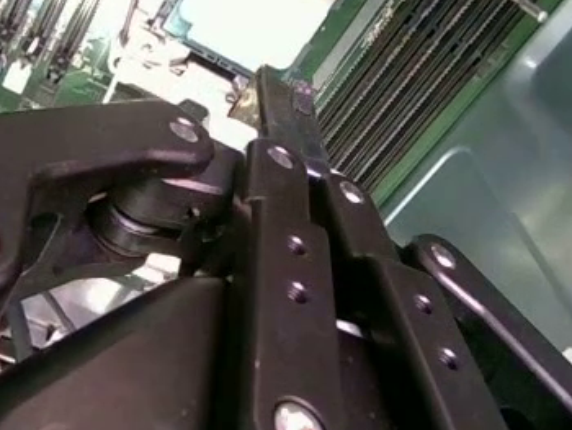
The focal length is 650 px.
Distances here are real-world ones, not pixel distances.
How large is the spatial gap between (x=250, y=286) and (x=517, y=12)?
179mm

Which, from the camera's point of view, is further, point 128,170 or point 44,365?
point 128,170

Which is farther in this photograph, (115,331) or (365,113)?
(365,113)

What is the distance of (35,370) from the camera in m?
0.06

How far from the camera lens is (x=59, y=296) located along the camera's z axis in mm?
302

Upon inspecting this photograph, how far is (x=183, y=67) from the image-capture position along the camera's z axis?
217mm

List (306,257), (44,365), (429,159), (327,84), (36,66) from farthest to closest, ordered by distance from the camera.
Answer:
(429,159), (327,84), (36,66), (306,257), (44,365)

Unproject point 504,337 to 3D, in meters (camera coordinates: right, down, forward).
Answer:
(0.035, 0.020, 0.110)

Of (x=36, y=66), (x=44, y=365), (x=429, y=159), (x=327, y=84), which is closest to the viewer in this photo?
(x=44, y=365)

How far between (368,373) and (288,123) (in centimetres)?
6.6

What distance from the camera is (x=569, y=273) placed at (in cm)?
18.3

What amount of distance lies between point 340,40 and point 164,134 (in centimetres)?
12.9

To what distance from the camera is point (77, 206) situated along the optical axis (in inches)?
3.89

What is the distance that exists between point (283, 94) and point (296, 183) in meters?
0.05

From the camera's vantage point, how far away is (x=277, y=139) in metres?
0.13

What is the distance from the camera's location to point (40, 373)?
64 mm

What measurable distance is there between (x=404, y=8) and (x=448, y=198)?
2.73 inches

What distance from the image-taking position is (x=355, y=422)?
81 mm

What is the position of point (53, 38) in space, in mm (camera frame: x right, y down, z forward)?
(-78, -59, 207)

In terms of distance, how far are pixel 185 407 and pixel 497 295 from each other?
0.234 ft

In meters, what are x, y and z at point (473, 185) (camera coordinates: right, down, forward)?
(0.064, -0.011, 0.231)

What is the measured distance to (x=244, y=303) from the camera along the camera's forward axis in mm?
80

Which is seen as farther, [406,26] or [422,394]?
[406,26]
